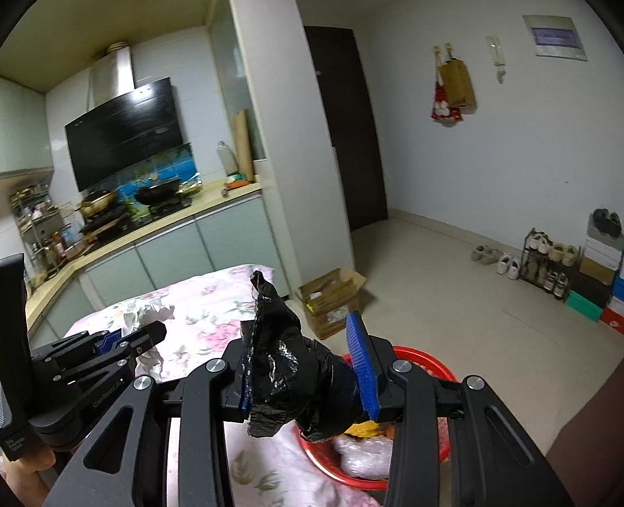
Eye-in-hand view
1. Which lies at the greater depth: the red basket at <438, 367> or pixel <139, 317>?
The red basket at <438, 367>.
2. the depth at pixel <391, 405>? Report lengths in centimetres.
6.2 centimeters.
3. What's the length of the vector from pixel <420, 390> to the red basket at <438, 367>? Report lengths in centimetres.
27.3 centimeters.
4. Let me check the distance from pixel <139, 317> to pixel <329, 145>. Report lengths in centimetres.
110.8 centimeters.
